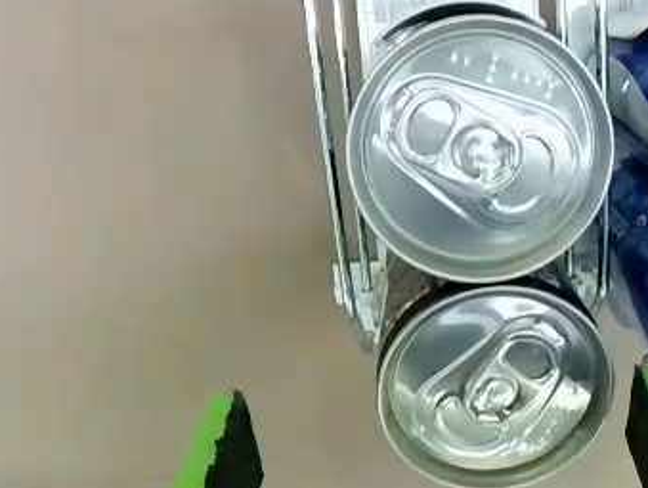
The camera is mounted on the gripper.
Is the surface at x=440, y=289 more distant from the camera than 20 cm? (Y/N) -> N
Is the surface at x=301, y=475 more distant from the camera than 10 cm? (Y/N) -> Y
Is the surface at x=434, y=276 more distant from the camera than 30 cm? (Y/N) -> N
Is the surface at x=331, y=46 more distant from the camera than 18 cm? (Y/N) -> Y
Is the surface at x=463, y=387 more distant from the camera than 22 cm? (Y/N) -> N
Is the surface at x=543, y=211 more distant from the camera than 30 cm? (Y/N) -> N
